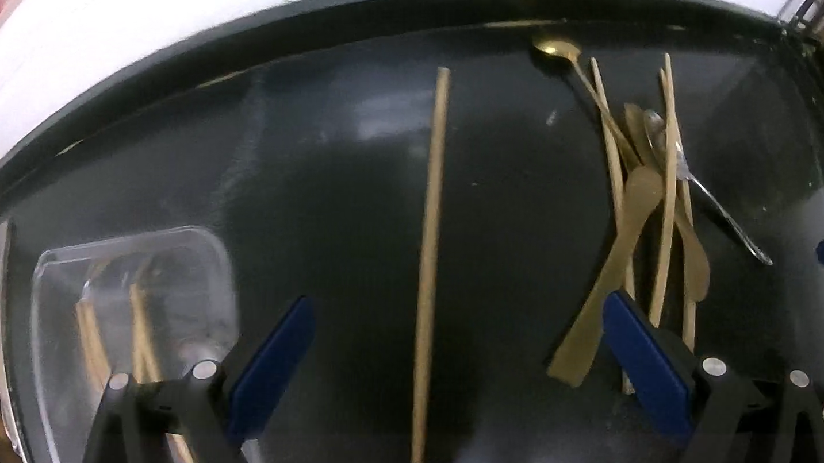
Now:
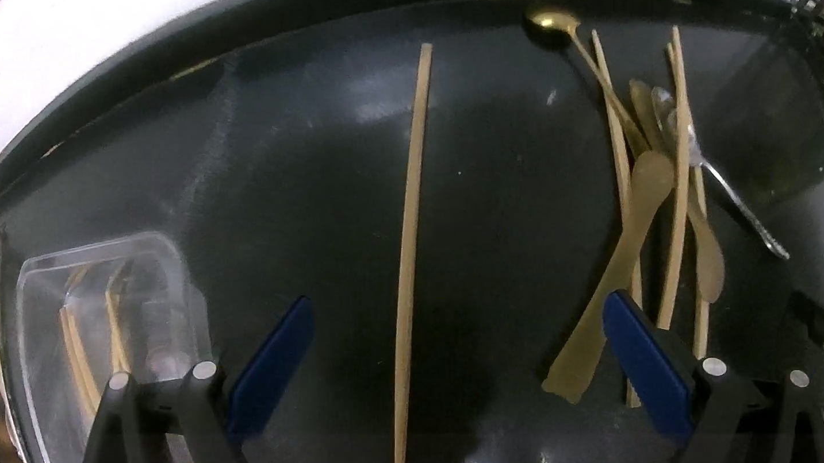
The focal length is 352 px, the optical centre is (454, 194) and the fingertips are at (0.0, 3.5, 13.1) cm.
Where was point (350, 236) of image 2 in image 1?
[372, 238]
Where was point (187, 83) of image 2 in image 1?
[214, 91]
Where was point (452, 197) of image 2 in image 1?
[463, 206]
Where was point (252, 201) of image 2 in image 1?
[282, 204]
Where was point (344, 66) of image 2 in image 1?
[368, 83]
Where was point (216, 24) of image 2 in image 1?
[246, 38]
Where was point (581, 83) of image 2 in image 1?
[580, 105]
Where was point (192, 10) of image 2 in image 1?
[222, 24]
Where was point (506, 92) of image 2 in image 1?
[513, 112]
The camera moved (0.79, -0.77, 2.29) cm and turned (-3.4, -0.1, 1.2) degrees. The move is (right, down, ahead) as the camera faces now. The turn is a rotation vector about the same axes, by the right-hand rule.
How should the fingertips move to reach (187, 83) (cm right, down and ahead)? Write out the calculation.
Same point in image 1: (214, 91)
Lens distortion: too large to triangulate
Depth by eye ≈ 19.6 cm
Right of the camera ≈ -19.9 cm
Down from the camera ≈ -8.3 cm
From the fingertips = (right, down, depth) - fingertips = (-19.9, -8.3, 19.6) - (0.0, 3.5, 13.1) = (-19.9, -11.8, 6.5) cm
Is that point where the fingertips would close? no
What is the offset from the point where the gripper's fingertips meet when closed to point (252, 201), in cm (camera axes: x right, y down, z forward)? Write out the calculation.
Same point in image 1: (282, 204)
Lens distortion: too large to triangulate
Depth by eye ≈ 16.8 cm
Right of the camera ≈ -10.9 cm
Down from the camera ≈ 0.4 cm
From the fingertips = (right, down, depth) - fingertips = (-10.9, 0.4, 16.8) - (0.0, 3.5, 13.1) = (-10.9, -3.1, 3.7) cm
Is that point where the fingertips would close? no
